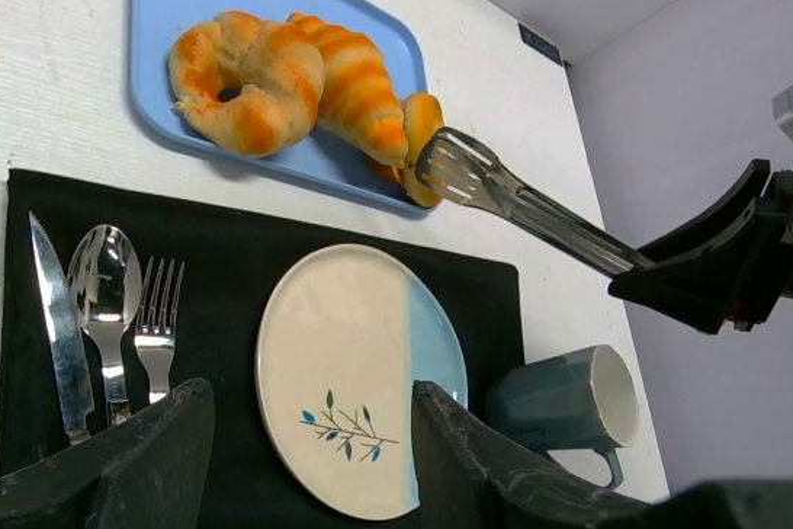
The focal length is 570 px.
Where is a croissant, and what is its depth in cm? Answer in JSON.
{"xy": [359, 108], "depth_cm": 44.3}
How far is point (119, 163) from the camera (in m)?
0.37
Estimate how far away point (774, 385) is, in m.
0.70
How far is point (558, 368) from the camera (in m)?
0.47
